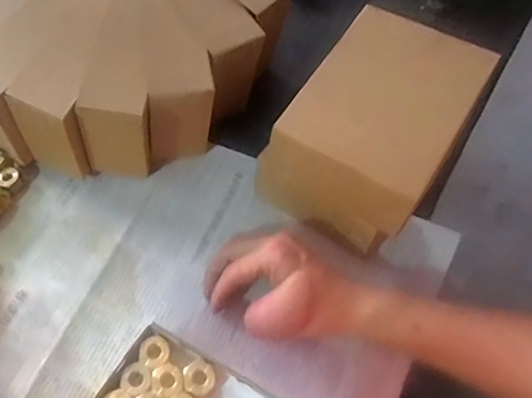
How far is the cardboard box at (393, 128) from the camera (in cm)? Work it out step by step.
Endpoints: (424, 25), (316, 222)
Real size ~ 19.5 cm
Size in the image = sqrt((424 - 316)**2 + (222 - 25)**2) = 225 px
Focal length ~ 520 px
Distance = focal length * real size / size in the image = 520 * 19.5 / 225 = 45.1 cm
